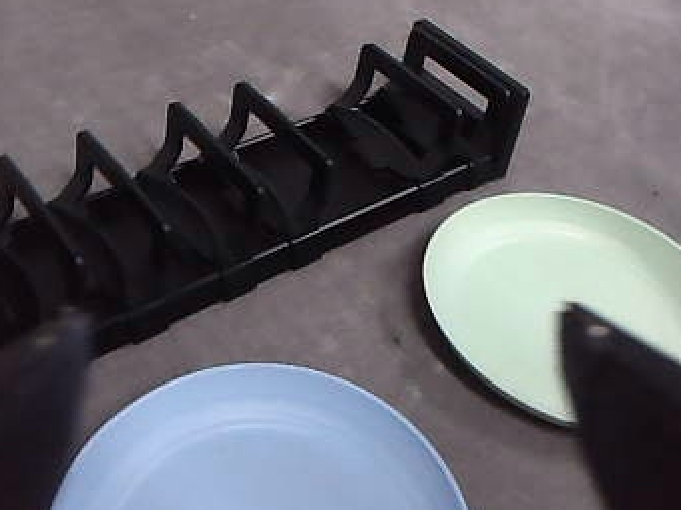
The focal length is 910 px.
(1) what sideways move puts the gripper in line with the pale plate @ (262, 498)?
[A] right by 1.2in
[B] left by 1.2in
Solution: [B]
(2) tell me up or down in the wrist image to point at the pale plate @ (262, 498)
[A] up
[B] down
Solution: [B]
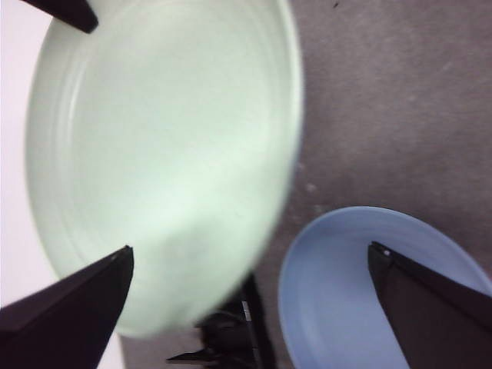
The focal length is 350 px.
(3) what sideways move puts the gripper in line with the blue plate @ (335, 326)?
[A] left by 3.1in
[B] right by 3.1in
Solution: [B]
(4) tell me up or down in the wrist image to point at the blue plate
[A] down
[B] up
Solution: [A]
